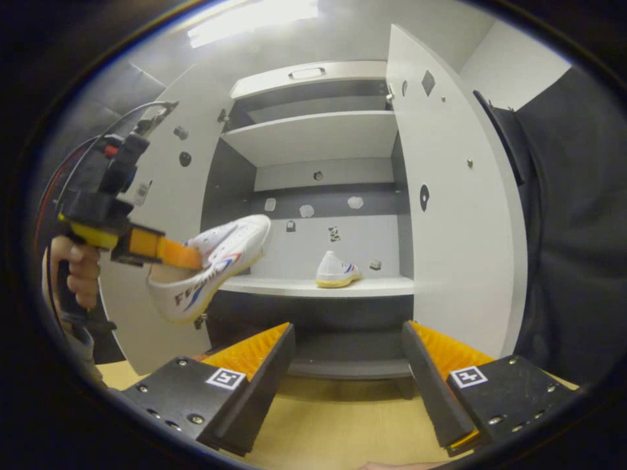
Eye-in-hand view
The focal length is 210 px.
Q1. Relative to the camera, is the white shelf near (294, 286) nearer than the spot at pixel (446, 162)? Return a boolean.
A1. false

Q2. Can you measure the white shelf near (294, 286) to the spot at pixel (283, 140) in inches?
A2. 18.5

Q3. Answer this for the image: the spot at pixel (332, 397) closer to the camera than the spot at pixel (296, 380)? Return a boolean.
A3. true

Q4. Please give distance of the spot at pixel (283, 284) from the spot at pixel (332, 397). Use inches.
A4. 12.5

